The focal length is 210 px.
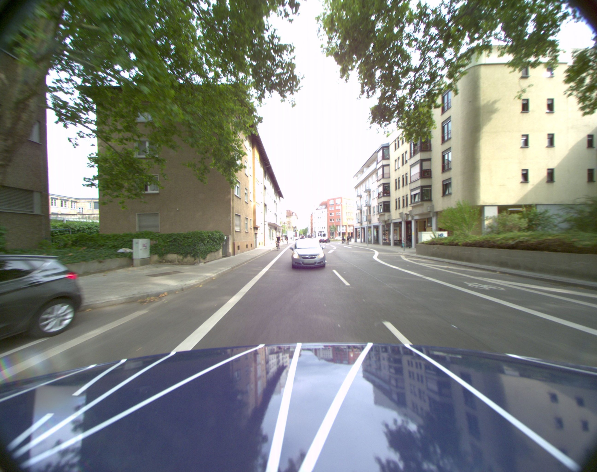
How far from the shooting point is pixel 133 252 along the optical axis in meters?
10.2

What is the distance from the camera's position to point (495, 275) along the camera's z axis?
873cm

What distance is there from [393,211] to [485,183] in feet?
43.7

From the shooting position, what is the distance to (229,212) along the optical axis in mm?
16189

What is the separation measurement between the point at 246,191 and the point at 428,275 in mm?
17695

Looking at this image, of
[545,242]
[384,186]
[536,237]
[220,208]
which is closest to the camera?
[545,242]

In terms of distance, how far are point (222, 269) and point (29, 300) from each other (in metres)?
7.64

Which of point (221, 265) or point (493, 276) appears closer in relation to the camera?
point (493, 276)

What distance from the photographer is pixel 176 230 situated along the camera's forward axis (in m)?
17.1

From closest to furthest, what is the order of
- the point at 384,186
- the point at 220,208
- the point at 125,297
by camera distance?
the point at 125,297
the point at 220,208
the point at 384,186

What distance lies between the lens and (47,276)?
3649mm

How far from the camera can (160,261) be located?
36.3 feet

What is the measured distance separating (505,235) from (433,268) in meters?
4.22

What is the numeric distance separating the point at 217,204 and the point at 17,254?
9.76 m

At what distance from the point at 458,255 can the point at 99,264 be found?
17777 millimetres

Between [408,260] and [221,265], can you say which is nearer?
[221,265]

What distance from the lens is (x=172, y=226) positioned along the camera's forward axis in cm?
1624

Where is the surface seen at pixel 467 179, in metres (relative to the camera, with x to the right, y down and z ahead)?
(13.13, -4.58, 16.39)

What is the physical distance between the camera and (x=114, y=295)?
607 centimetres

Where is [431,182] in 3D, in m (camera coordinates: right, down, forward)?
(12.86, -5.45, 20.40)

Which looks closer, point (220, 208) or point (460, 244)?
point (460, 244)

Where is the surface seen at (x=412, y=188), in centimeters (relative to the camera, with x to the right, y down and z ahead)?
(1200, -529, 2224)

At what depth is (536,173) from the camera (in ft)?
52.1
